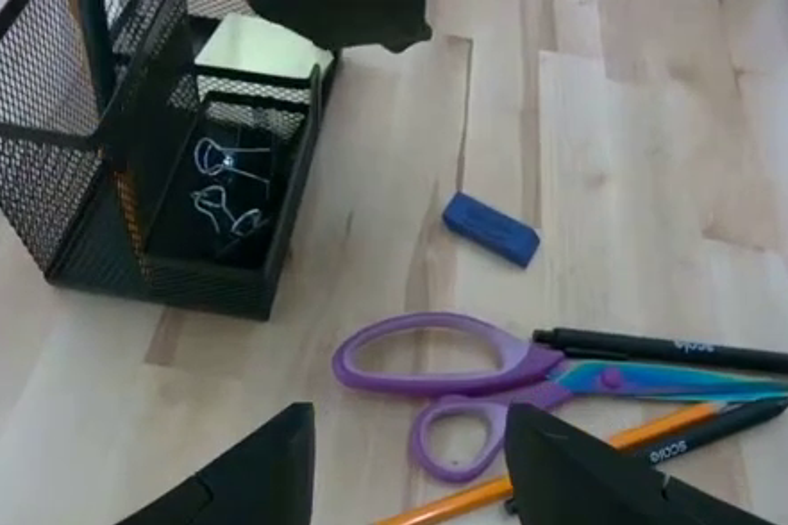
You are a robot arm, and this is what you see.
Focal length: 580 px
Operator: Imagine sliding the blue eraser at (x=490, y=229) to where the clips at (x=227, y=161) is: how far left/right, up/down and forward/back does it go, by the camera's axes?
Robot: Left by 12.8cm, then up by 3.2cm, then back by 0.6cm.
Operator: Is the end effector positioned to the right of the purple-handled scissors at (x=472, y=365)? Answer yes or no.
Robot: No.
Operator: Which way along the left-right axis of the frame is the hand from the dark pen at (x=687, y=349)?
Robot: Left.
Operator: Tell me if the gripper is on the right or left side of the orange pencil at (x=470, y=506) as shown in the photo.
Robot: Left.
